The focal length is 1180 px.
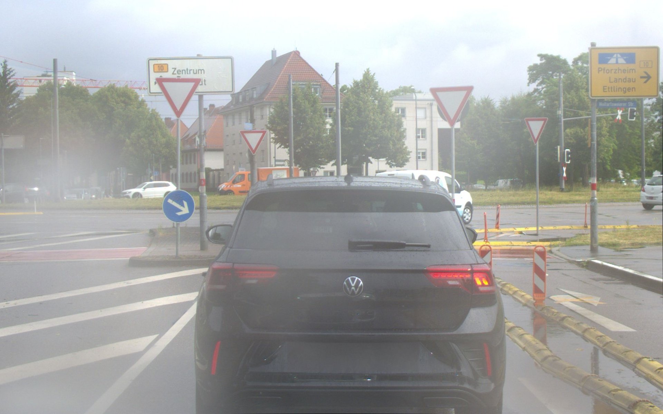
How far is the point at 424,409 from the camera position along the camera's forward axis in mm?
6151

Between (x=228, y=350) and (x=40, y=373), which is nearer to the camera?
(x=228, y=350)

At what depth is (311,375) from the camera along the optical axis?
20.4ft

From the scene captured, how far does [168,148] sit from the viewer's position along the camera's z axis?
21173 millimetres

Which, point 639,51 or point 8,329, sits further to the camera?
point 639,51

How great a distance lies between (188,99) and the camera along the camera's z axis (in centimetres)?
2128

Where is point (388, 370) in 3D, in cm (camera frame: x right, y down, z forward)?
(31, 88, 622)

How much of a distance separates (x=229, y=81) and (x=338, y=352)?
19.7 m

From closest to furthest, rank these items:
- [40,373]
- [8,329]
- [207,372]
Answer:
[207,372] < [40,373] < [8,329]

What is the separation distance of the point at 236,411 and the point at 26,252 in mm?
22215

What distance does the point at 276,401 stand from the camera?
6227 millimetres

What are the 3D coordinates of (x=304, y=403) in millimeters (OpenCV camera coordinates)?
(-131, 1044, 6197)

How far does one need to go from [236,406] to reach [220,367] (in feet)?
0.75

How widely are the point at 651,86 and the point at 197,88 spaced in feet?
33.3

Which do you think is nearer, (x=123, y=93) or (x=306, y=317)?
(x=306, y=317)

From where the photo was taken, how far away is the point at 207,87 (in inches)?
835

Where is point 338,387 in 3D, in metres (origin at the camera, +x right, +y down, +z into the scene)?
(0.05, 0.95, 6.16)

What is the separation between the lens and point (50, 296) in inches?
638

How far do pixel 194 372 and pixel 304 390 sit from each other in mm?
604

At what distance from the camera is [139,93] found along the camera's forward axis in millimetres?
25168

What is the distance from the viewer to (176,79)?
21171 millimetres

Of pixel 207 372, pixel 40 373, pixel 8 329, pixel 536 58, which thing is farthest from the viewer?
pixel 536 58

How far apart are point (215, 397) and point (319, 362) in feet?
1.92
